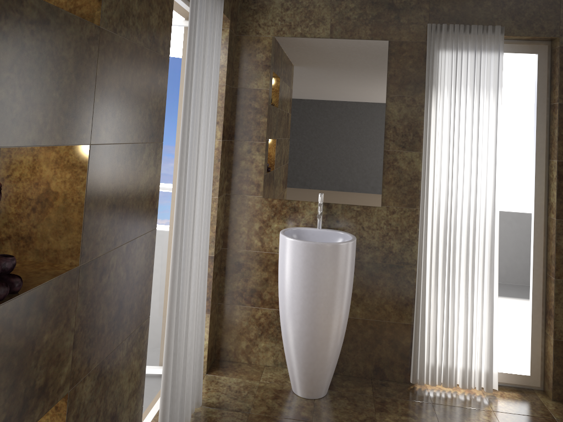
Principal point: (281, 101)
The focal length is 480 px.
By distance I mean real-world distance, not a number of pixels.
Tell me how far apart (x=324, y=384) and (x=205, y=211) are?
1.23 metres

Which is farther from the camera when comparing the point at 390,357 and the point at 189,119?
the point at 390,357

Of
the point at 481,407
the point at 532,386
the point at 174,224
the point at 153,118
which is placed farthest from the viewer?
the point at 532,386

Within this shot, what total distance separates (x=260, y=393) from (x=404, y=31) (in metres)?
2.35

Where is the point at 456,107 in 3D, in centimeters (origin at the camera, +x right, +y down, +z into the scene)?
(111, 4, 301)

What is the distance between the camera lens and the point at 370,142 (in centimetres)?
307

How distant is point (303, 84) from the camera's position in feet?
10.3

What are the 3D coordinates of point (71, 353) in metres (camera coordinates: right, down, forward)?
(-0.61, 0.73, 1.37)

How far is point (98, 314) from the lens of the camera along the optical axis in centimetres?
152

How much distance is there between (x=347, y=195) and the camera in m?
3.06

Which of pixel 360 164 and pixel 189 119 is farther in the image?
pixel 360 164

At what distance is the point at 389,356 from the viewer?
2.97 m

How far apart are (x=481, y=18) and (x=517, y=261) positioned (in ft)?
11.5

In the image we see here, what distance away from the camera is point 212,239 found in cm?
295

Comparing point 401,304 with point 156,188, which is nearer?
point 156,188

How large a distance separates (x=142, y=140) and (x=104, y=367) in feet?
2.53

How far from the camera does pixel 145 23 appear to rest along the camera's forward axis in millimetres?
1771

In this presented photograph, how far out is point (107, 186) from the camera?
1.54 meters

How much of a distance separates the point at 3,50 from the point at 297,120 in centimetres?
223

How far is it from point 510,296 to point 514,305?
0.90ft

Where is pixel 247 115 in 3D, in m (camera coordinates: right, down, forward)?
(-0.23, 0.09, 3.19)

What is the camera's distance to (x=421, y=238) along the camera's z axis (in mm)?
2948

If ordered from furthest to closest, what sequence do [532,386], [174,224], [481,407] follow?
[532,386] > [481,407] > [174,224]
